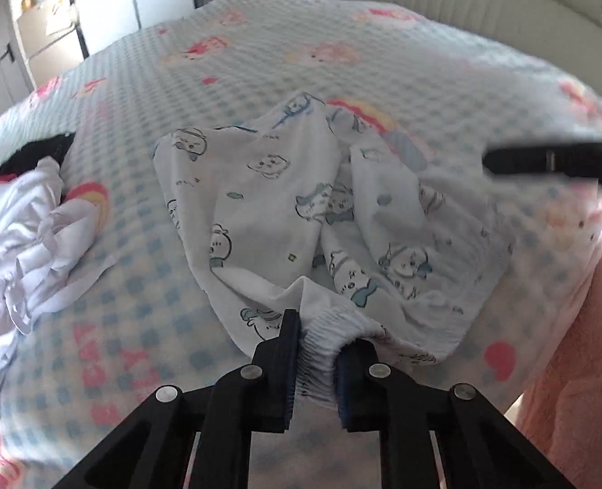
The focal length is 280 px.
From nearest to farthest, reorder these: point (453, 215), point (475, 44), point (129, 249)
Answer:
point (453, 215)
point (129, 249)
point (475, 44)

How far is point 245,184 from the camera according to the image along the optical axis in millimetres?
223

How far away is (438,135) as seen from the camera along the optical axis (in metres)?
0.309

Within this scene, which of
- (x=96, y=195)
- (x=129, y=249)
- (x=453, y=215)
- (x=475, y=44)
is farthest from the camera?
(x=475, y=44)

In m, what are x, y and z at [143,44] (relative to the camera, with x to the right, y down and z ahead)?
(-0.534, -0.664, 0.637)

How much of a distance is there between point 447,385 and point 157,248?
25.6 cm

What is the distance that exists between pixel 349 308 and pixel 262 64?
54.9 centimetres

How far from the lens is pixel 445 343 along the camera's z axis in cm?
15.7

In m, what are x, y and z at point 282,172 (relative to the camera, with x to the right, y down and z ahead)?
(-0.016, -0.061, 0.233)

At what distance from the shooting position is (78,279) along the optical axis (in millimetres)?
210

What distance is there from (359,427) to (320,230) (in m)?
0.144

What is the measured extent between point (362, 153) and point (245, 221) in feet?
0.375

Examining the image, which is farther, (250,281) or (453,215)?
(453,215)

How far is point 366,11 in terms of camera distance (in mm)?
580

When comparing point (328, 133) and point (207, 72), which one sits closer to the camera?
point (328, 133)

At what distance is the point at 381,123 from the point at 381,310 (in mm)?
272

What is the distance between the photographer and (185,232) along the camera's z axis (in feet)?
0.603

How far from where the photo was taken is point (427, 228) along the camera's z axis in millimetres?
193

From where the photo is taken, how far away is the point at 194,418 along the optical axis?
62 mm

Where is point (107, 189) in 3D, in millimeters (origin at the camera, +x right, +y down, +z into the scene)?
(-251, -71, 292)

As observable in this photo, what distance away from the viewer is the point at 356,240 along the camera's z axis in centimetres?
19.9

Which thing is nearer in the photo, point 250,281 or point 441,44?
point 250,281

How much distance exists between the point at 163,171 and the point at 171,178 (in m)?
0.035
